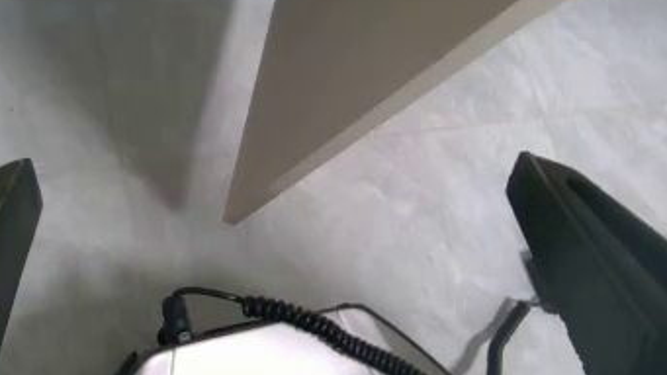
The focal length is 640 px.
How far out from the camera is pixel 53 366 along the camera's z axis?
2.390ft

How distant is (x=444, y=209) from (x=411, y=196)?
6.0 centimetres

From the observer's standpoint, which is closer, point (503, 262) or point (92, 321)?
point (92, 321)

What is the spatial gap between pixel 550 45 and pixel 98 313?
0.955 meters

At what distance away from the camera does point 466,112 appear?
113.0cm

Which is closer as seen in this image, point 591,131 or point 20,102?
point 20,102

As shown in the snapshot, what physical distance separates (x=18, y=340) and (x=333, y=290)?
1.411 ft

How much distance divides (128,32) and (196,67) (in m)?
0.110

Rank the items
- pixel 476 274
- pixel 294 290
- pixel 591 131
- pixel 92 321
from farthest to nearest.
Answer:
pixel 591 131
pixel 476 274
pixel 294 290
pixel 92 321

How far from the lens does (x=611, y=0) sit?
1.385m

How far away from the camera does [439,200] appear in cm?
104.5

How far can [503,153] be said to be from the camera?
3.710 ft

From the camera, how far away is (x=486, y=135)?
3.709 feet

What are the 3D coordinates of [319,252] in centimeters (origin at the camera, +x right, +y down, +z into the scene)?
(-2.3, 9.5, 92.9)

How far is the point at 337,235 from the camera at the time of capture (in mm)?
948

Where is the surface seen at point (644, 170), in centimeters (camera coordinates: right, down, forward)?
(55.7, -2.9, 125.7)

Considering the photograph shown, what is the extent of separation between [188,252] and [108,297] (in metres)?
0.123

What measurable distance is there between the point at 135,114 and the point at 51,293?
272mm

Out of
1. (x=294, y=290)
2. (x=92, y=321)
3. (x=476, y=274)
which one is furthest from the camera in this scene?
(x=476, y=274)

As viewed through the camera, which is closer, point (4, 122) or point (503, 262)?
point (4, 122)

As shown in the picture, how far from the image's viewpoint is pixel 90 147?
32.28 inches

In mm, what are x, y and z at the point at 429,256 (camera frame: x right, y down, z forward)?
(141, 107, 1003)

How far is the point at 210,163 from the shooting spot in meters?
0.893
